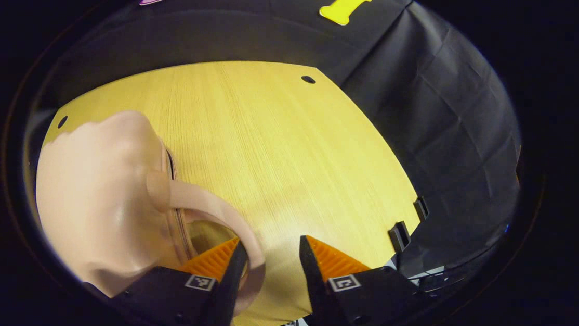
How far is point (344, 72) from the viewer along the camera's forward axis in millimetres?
575

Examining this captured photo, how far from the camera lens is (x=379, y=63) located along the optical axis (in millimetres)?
466

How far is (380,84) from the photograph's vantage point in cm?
55.2

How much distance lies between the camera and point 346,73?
1.908ft

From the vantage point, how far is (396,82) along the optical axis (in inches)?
19.83

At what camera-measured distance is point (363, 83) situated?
583 mm

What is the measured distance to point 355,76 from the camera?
0.570 metres
